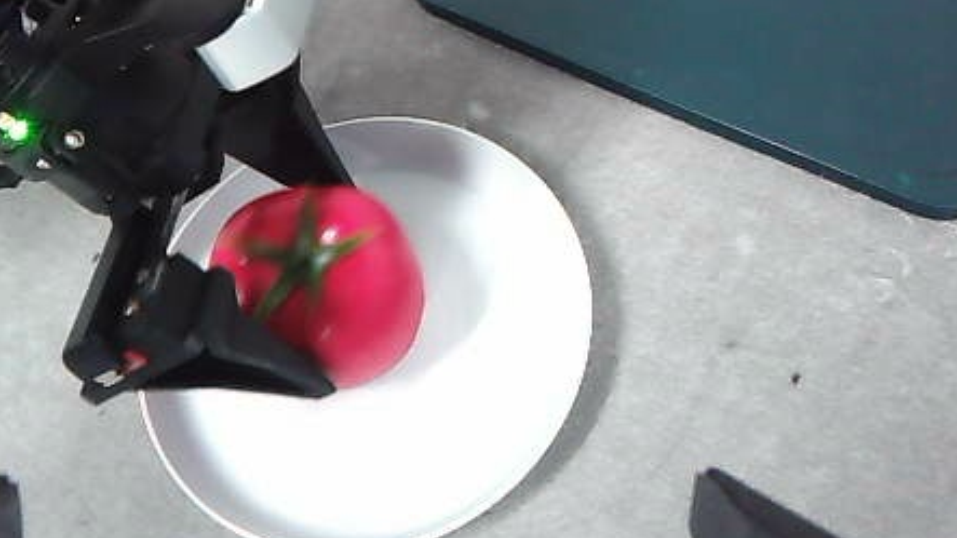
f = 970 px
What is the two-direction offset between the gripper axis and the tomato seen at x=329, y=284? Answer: left: 0.010 m / down: 0.055 m
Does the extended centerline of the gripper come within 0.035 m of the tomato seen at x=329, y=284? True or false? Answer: false
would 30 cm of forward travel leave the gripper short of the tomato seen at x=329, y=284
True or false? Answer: false
